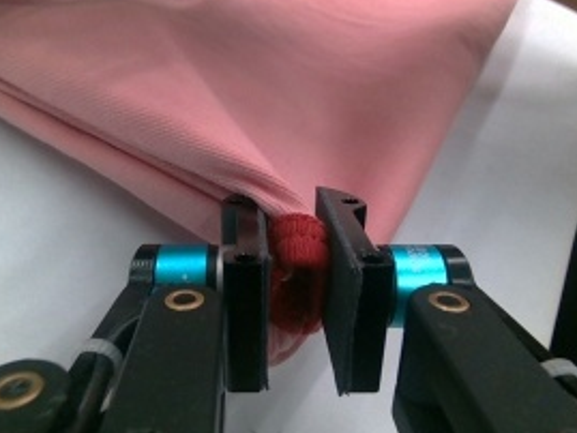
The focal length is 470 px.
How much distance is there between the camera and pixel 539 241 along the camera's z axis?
190mm

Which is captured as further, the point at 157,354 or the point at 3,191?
the point at 3,191

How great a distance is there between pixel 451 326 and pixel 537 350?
0.016 m

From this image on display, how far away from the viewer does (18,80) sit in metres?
0.124

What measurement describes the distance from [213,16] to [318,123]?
0.065 metres

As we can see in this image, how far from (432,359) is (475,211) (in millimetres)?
132

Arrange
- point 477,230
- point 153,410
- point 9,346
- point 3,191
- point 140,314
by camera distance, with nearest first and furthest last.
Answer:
point 153,410 → point 140,314 → point 9,346 → point 3,191 → point 477,230

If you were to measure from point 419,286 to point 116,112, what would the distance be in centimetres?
8.4

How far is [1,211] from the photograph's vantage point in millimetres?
122

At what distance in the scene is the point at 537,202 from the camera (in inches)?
8.02

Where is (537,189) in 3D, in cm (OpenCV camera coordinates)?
(10.6, -1.1, 20.9)

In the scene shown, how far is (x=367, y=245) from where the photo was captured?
0.087 metres

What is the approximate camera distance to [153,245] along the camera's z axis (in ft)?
0.292

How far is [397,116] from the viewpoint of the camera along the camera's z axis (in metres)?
0.194

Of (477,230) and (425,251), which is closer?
(425,251)

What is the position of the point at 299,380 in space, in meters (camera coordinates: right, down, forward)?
(0.003, 0.043, 0.123)

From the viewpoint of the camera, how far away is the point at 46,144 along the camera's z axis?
0.437 ft

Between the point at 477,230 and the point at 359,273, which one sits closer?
the point at 359,273

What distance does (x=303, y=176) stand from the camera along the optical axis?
16.4 cm

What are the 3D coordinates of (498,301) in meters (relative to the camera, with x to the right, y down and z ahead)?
(0.071, 0.029, 0.164)

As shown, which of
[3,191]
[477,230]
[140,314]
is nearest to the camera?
[140,314]

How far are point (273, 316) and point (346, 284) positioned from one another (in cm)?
2.0

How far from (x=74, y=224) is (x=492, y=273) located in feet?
0.462
